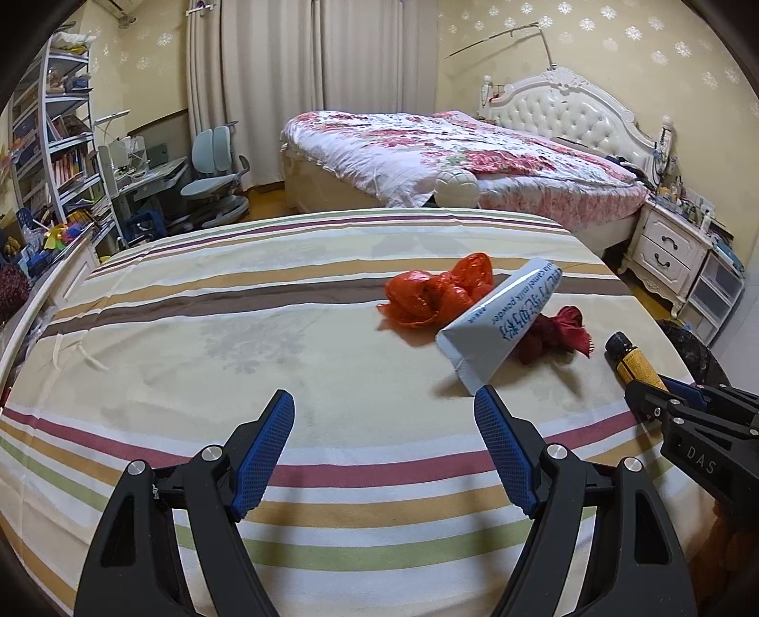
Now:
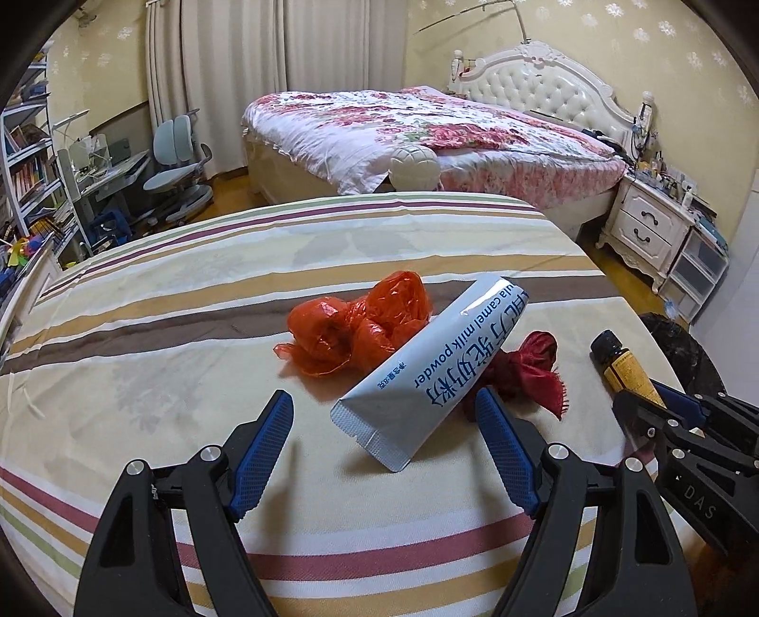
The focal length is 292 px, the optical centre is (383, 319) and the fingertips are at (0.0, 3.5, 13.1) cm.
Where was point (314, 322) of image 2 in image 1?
[413, 284]
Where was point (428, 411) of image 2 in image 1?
[499, 345]
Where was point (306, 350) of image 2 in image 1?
[404, 306]
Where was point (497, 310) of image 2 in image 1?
[543, 278]
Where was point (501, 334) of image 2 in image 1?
[545, 294]
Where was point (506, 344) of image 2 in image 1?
[546, 311]
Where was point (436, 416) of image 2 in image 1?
[503, 351]
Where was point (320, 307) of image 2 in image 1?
[417, 275]
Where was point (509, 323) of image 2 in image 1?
[550, 288]
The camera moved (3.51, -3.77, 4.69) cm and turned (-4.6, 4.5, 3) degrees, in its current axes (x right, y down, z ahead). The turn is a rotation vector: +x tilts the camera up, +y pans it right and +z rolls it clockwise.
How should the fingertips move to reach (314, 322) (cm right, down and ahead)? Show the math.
Same point in image 1: (413, 284)
Lens distortion: small
Corrected for the turn = (413, 284) rotated by (4.6, -4.5, -3) degrees = (388, 259)
Shift in x = 388 - 314 = 74 px
Pixels from centre = 388 - 383 = 5 px
Depth = (focal length * move right - pixels from centre * move ahead) / shift = (292 * 3.51 - 5 * 4.69) / 74 = (1024.92 - 23.45) / 74 = 1001.47 / 74 = 13.5 cm
Right of the camera = (x - centre x) * depth / focal length = (314 - 383) * 13.5 / 292 = -3.2 cm
Down from the camera = (y - centre y) * depth / focal length = (322 - 319) * 13.5 / 292 = 0.1 cm
Offset = (right, down, depth) - fingertips = (-3.2, 0.1, 13.5) - (0.0, 3.5, 13.1) = (-3.2, -3.4, 0.4) cm
Between the fingers? no
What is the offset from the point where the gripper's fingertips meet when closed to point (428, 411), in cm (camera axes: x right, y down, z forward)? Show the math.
Same point in image 1: (499, 345)
Lens distortion: small
Corrected for the turn = (499, 345) rotated by (4.6, -4.5, -3) degrees = (473, 316)
Shift in y = 316 - 411 = -95 px
Pixels from centre = 316 - 319 = -3 px
Depth = (focal length * move down - pixels from centre * move ahead) / shift = (292 * (-3.77) - (-3) * 4.69) / (-95) = (-1100.84 - (-14.07)) / (-95) = -1086.77 / (-95) = 11.4 cm
Right of the camera ≈ 1.9 cm
Down from the camera ≈ 3.8 cm
Offset = (right, down, depth) - fingertips = (1.9, 3.8, 11.4) - (0.0, 3.5, 13.1) = (1.9, 0.3, -1.7) cm
Between the fingers? yes
